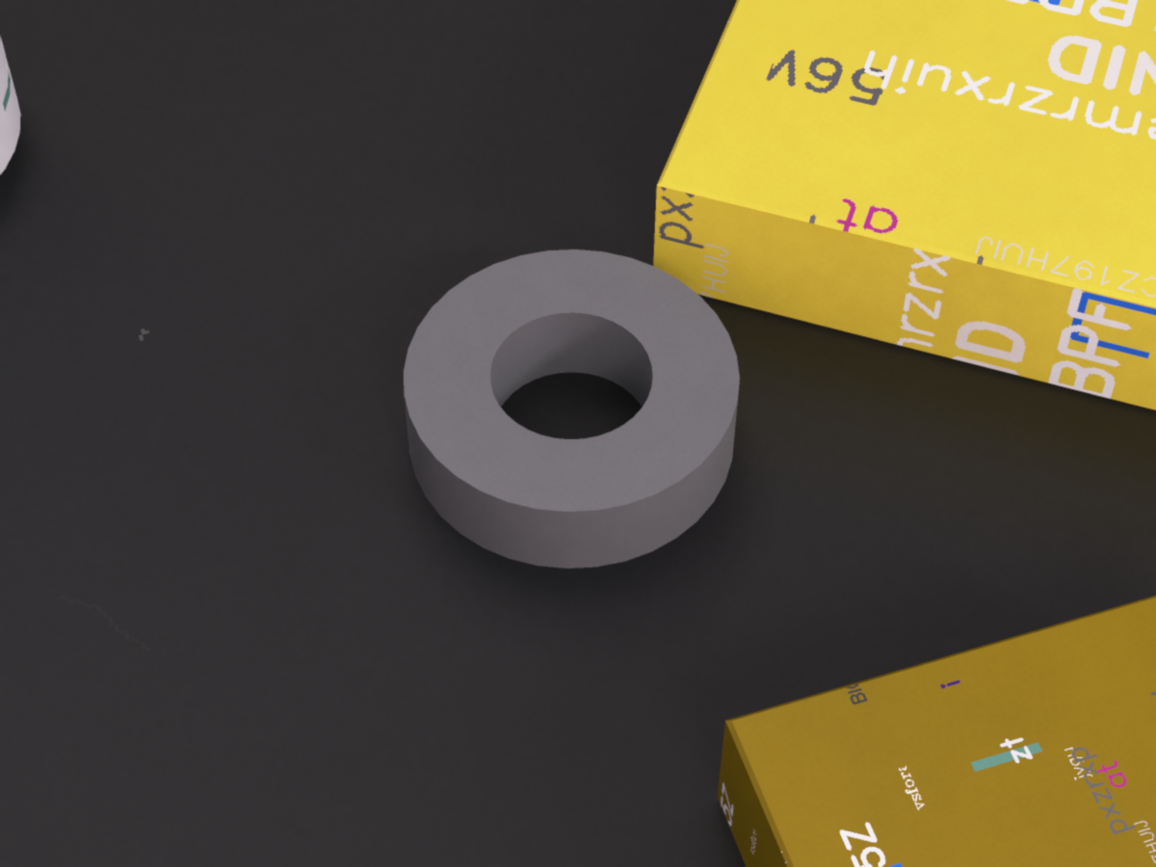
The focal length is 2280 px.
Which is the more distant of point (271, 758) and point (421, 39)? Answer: point (421, 39)
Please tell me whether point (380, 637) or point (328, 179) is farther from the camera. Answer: Point (328, 179) is the farther one.
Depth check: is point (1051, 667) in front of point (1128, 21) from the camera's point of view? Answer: yes
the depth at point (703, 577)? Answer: 44.1 cm.
